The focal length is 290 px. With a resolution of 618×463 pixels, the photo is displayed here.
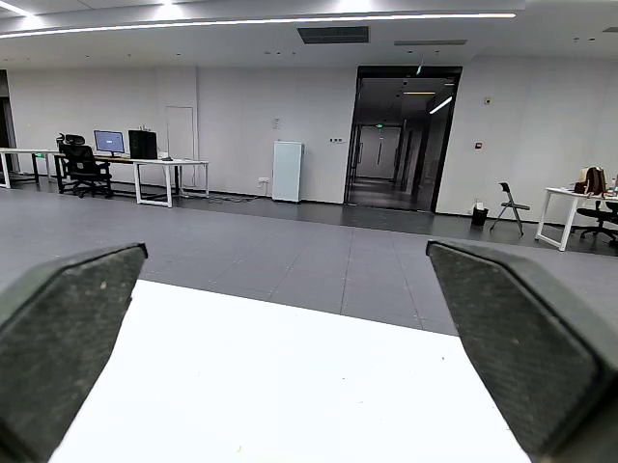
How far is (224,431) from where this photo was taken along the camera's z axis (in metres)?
0.250

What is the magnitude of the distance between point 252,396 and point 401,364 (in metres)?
0.169

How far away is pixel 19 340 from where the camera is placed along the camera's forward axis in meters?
0.062

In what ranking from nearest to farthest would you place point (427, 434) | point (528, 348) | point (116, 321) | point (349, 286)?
point (528, 348) → point (116, 321) → point (427, 434) → point (349, 286)

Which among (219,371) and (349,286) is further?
(349,286)

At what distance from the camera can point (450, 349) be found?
36.5 cm

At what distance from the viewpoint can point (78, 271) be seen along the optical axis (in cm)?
6.6

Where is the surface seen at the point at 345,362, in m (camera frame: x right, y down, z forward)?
(0.050, 0.140, 0.333)

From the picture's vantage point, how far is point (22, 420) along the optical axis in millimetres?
57

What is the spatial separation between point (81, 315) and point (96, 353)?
14 millimetres

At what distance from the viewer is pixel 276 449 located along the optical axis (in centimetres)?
23.8

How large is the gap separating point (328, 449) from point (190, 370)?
0.158 meters

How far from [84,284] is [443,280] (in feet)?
0.319

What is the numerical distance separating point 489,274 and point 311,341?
0.314 metres

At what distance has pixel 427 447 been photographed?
0.815 feet

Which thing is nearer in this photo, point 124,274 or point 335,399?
point 124,274

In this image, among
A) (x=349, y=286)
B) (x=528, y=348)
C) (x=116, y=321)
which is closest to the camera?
(x=528, y=348)

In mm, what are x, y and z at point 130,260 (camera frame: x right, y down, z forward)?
(-52, 6, 89)

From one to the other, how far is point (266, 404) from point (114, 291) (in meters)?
0.241

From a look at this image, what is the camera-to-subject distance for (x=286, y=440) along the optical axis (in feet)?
0.804

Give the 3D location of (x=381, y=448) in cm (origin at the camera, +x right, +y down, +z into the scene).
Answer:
(6.8, 17.5, 24.6)

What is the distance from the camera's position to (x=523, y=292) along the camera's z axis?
6.1 centimetres

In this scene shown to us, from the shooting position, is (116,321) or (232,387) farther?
(232,387)
